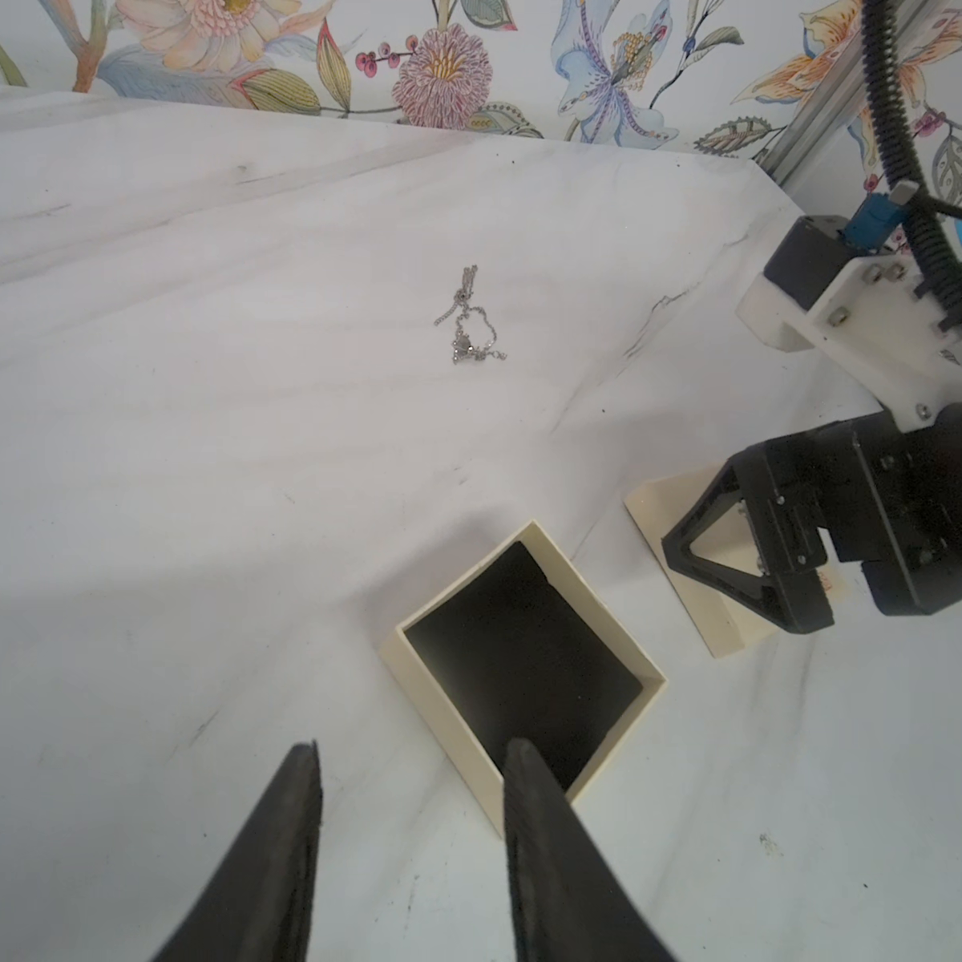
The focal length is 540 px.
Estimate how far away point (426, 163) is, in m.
0.453
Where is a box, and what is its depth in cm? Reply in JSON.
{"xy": [515, 656], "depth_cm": 21.6}
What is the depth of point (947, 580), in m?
0.180
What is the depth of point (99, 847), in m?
0.176
